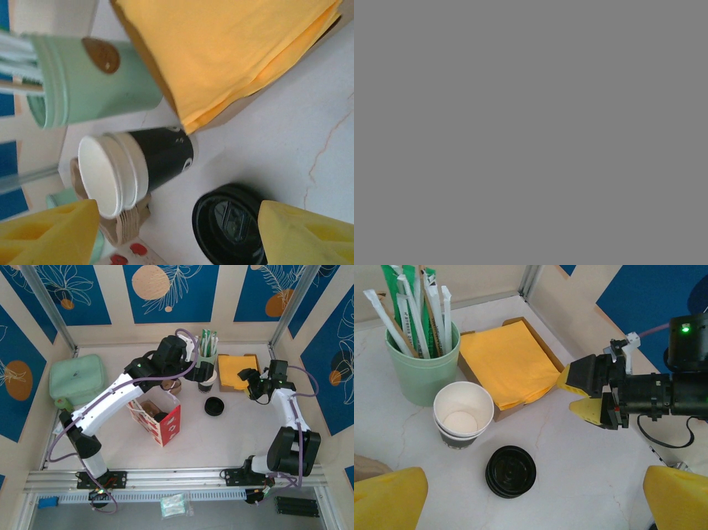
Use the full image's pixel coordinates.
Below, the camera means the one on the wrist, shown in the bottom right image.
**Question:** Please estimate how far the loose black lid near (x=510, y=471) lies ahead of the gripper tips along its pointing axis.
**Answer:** 232 millimeters ahead.

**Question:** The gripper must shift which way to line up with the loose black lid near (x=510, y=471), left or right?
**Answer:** Left for the loose black lid near (x=510, y=471).

